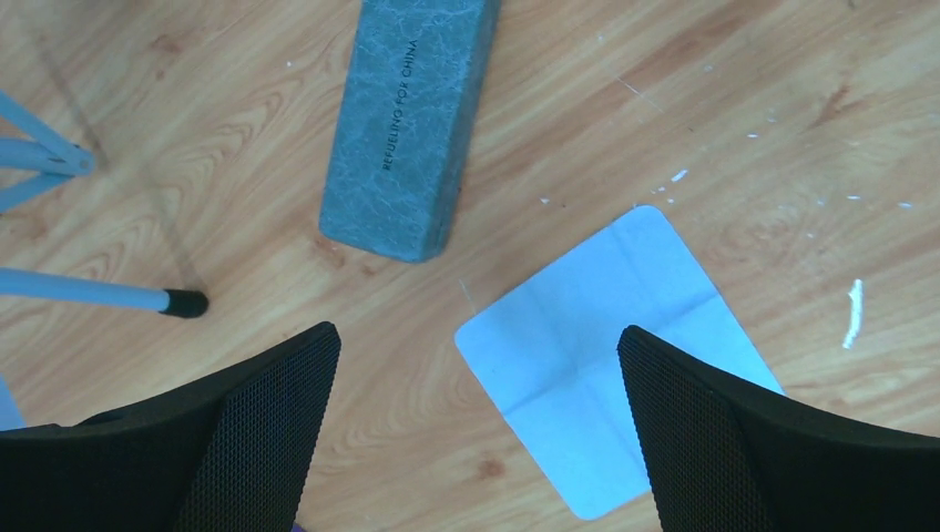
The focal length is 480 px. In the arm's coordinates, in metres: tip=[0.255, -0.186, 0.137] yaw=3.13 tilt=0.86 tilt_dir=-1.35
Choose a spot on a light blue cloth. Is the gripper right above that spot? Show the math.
Light blue cloth: pixel (537, 344)
Going straight down, the gripper lands at: (537, 295)
Offset right in the image: about 0.000 m
Offset up in the image: about -0.028 m
Image right, in the arm's axes = (cos(yaw), sin(yaw)) = (cos(3.13), sin(3.13)) = (-1.000, 0.012)
Image up, in the arm's axes = (-sin(yaw), cos(yaw)) = (-0.012, -1.000)
Move = offset right * image right + offset up * image up = 0.000 * (-1.000, 0.012) + (-0.028) * (-0.012, -1.000) = (0.000, 0.028) m
Target = tip + move = (0.255, -0.186) + (0.000, 0.028) = (0.255, -0.158) m
Distance to move = sqrt(0.000^2 + 0.028^2) = 0.028 m
Lined up (within 0.02 m)? 0.028 >= 0.02, so no
